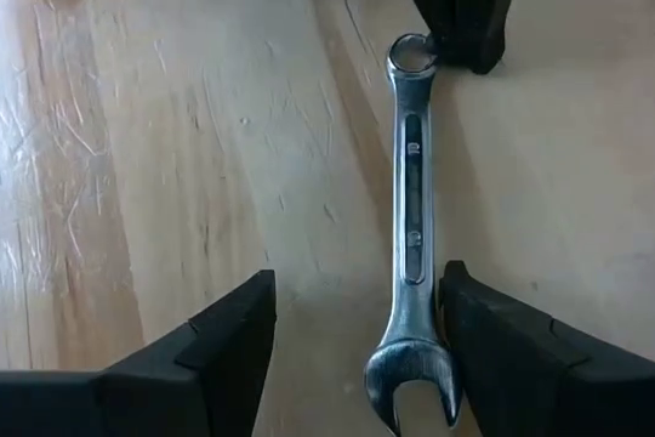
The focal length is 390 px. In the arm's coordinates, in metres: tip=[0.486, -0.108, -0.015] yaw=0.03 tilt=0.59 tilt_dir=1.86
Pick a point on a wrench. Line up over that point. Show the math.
Wrench: at (410, 231)
Where the gripper would land: (361, 290)
Error right in the image ≈ 0.014 m
Error up in the image ≈ 0.014 m
Image right, in the arm's axes = (cos(yaw), sin(yaw)) = (cos(0.03), sin(0.03)) = (1.000, 0.030)
Image up, in the arm's axes = (-sin(yaw), cos(yaw)) = (-0.030, 1.000)
Move = error right * image right + error up * image up = 0.014 * (1.000, 0.030) + 0.014 * (-0.030, 1.000) = (0.014, 0.014) m
New position = tip + move = (0.486, -0.108) + (0.014, 0.014) = (0.500, -0.094) m
Distance to move = sqrt(0.014^2 + 0.014^2) = 0.01980 m
Already lined up (within 0.02 m)? 0.01980 < 0.02, so yes
